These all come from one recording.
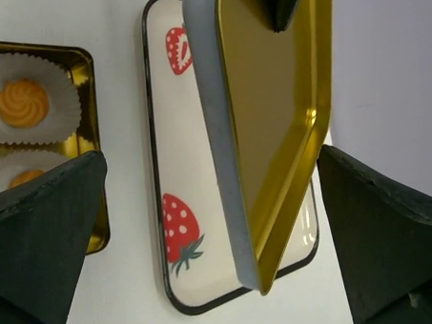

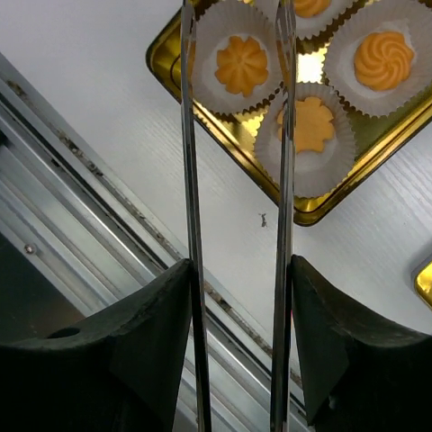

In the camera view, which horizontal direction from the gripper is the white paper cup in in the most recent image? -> right
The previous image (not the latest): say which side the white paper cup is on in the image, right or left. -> left
